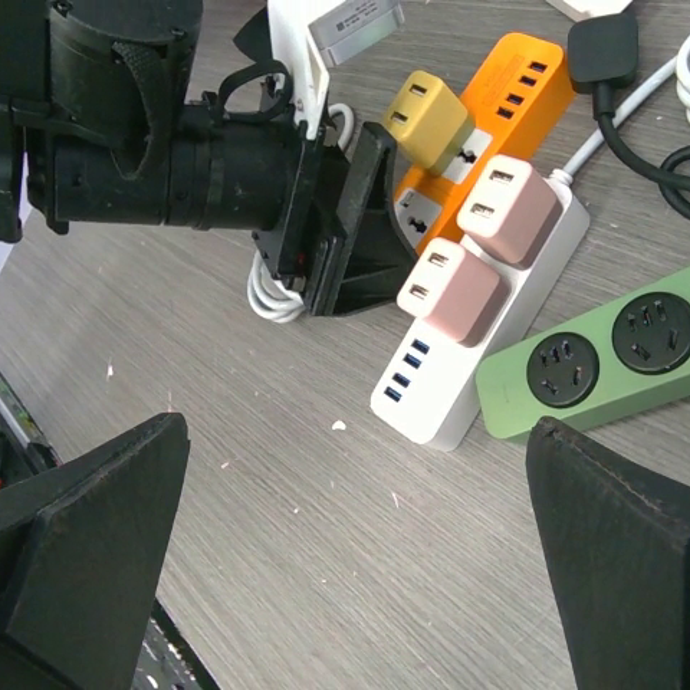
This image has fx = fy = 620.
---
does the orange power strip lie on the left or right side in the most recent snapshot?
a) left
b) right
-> b
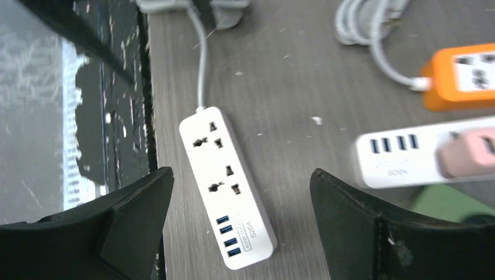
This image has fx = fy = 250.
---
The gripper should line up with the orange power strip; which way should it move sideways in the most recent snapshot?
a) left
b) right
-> b
